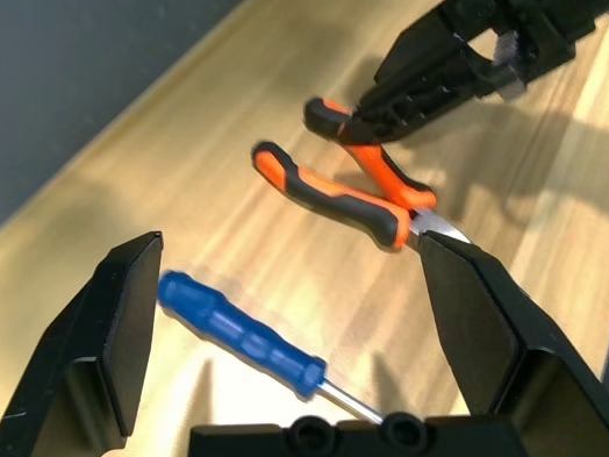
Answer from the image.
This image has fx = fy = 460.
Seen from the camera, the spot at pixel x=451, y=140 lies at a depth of 31.4 cm.
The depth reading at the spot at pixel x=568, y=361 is 8.0 cm.
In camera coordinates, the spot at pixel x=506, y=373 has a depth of 8.8 cm.
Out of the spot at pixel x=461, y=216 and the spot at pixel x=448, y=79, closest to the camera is the spot at pixel x=448, y=79.
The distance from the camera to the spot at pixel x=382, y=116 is 25.8 cm.
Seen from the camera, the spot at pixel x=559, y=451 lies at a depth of 8.1 cm.
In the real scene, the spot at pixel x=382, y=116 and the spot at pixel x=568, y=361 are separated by 19.7 cm, point to point.
